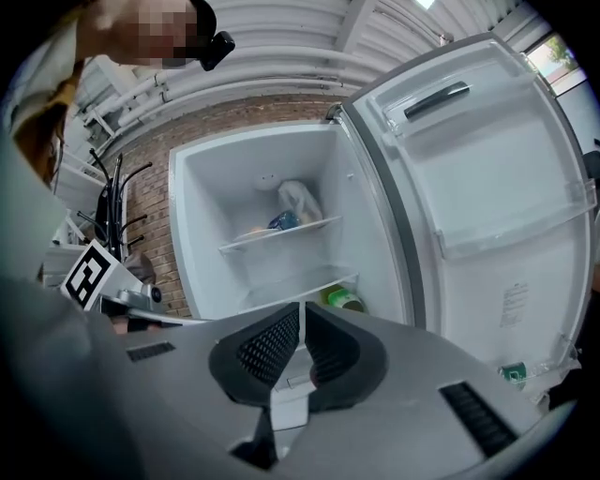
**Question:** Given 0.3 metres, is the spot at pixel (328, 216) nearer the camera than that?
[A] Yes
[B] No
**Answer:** B

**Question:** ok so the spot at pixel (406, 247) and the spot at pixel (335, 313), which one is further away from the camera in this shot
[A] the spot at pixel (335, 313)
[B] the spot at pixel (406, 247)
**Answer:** B

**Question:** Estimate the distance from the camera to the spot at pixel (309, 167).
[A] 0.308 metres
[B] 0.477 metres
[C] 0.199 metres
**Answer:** B

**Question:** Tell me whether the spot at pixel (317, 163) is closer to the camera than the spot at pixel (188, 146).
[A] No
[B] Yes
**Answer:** A

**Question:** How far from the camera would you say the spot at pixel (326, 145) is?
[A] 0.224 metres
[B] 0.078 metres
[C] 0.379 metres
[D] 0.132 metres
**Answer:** C

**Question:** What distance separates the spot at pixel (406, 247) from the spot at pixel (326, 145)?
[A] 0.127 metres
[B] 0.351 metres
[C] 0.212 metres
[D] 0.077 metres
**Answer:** B

